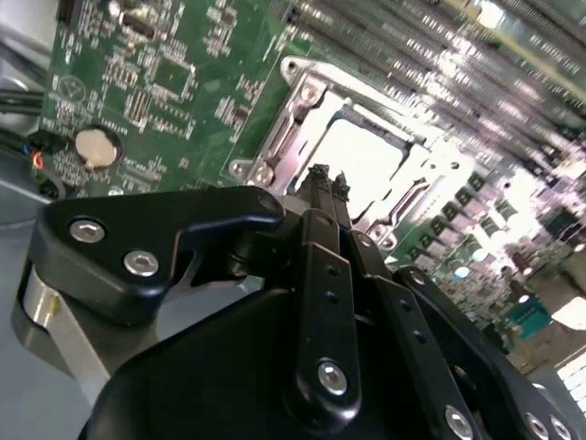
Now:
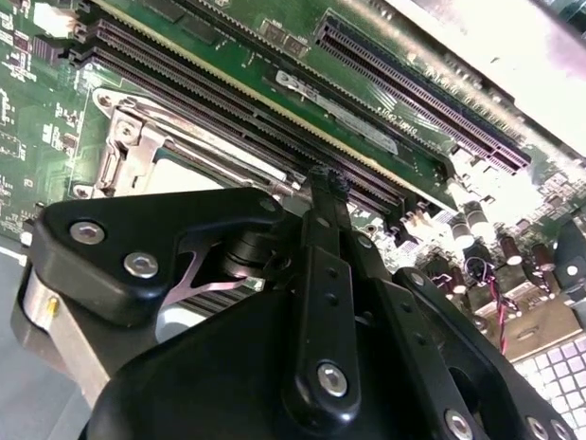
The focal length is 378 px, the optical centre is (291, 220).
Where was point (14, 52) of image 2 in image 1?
[217, 28]
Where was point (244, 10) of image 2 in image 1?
out of view
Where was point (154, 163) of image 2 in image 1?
[328, 127]
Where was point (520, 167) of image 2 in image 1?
out of view
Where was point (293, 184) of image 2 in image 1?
[450, 142]
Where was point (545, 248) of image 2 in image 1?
out of view
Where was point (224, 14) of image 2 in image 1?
out of view
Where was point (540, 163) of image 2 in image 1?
out of view
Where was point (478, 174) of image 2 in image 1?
out of view
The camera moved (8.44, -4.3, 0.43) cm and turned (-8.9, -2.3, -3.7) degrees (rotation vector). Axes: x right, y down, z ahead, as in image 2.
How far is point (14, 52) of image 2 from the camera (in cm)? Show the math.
In image 1: (217, 28)
Lens distortion: small
Corrected for the turn = (217, 28) rotated by (8.9, 2.3, 3.7) degrees = (242, -56)
Disparity in x = 242 − 14 = 228 px
Pixels from centre = 242 − 291 = -49 px
Depth = (focal length × move right − pixels from centre × move ahead) / disparity = (378 × 8.44 − (-49) × 0.43) / 228 = (3190.32 − (-21.07)) / 228 = 3211.39 / 228 = 14.1 cm
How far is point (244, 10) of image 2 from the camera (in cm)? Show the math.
In image 1: out of view, so can't triangulate
Estimated depth ≈ 12.1 cm
